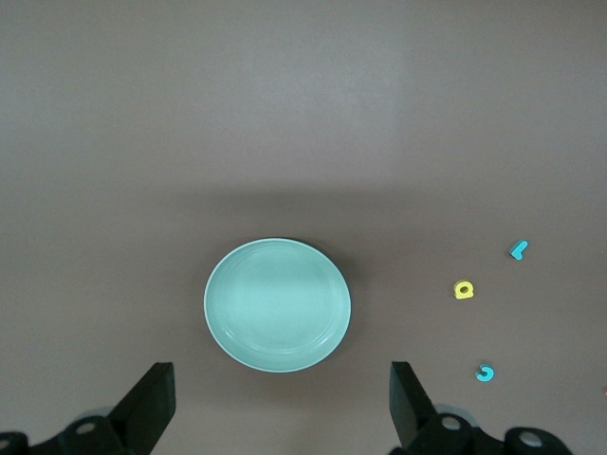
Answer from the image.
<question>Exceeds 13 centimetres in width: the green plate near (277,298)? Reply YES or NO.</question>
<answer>YES</answer>
